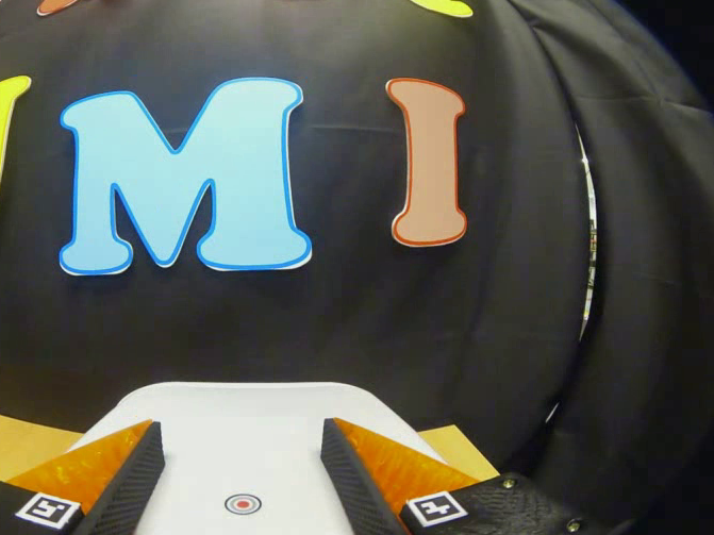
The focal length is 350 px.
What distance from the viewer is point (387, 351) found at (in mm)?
553

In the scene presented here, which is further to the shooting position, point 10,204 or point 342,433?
point 10,204

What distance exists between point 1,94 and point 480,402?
1100 mm

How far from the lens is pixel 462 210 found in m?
0.55

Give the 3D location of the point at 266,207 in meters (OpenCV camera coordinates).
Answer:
(-0.108, -0.084, 0.399)

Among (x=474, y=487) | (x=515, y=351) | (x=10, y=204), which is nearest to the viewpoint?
(x=474, y=487)

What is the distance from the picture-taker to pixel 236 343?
0.44 m

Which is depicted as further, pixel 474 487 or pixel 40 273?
pixel 40 273

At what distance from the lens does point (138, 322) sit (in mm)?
381

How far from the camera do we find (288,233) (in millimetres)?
413

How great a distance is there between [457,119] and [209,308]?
0.52 metres

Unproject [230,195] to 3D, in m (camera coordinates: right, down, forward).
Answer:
(-0.149, -0.102, 0.382)

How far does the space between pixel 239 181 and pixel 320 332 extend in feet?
0.87

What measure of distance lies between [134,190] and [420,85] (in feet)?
1.52

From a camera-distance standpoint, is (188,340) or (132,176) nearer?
(132,176)

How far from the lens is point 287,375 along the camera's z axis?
48.2cm

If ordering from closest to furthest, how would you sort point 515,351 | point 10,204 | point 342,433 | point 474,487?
point 474,487 < point 342,433 < point 10,204 < point 515,351

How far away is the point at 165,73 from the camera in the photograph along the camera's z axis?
1.126ft

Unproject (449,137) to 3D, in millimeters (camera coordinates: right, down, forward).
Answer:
(166, -232, 505)

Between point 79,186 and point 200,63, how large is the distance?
0.26 meters

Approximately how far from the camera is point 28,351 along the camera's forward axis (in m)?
0.32

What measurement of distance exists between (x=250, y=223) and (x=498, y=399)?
0.62 meters

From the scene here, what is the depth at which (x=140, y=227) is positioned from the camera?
13.87 inches
